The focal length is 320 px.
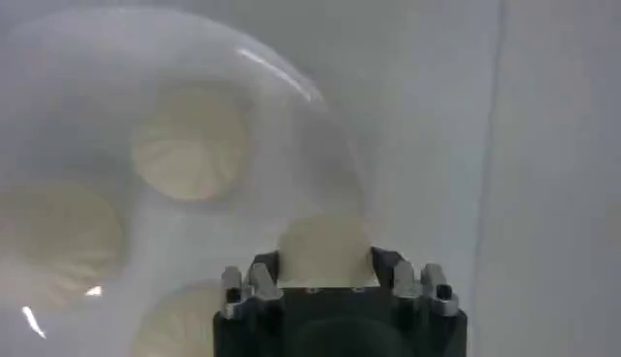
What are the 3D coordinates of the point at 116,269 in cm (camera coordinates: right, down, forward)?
(-13.6, 6.0, 21.7)

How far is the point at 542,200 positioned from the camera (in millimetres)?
281

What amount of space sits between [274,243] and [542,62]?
0.277 metres

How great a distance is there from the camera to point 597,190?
271 millimetres

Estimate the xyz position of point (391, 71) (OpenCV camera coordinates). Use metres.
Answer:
(0.064, -0.091, 0.257)

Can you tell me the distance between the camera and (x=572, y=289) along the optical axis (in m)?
0.277

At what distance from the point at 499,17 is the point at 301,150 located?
21.4 cm

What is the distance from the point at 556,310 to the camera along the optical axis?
28.1 centimetres

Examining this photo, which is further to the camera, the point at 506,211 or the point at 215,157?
the point at 506,211

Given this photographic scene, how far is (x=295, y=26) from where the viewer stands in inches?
9.03

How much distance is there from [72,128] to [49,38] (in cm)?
5.3

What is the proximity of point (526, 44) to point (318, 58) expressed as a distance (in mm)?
187

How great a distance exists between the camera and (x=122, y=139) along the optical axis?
0.693 feet

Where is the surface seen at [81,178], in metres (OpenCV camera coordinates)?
(-0.153, -0.003, 0.207)

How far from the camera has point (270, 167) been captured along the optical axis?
232 millimetres

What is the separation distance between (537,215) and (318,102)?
0.223 m

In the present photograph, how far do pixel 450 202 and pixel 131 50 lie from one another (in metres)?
0.268

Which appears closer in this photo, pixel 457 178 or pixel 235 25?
pixel 235 25

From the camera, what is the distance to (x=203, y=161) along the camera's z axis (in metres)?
0.215

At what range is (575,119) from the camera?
10.85 inches
